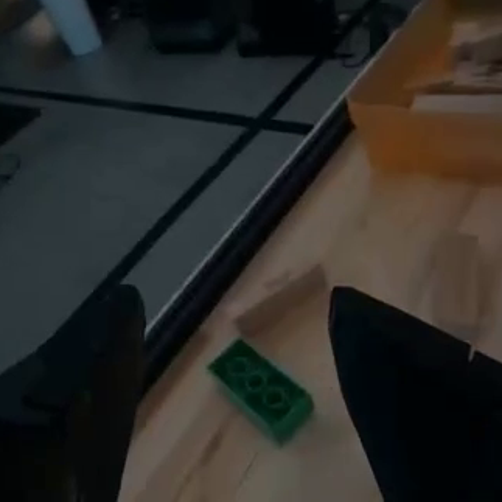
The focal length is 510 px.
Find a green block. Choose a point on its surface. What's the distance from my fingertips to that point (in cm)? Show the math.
Where the fingertips would meet: pixel (245, 314), depth ~ 11.0 cm
Green block: pixel (261, 393), depth ~ 30.6 cm
Ahead = object depth - fingertip depth = 30.6 - 11.0 = 19.6 cm
Right of the fingertips ~ 2.8 cm
Down from the fingertips ~ 8.3 cm
Straight-line distance = sqrt(ahead**2 + right**2 + down**2) = sqrt(19.6**2 + 2.8**2 + 8.3**2) = 21.5 cm
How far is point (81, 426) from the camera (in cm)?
6.3
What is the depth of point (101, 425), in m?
0.07
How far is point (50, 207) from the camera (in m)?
2.18
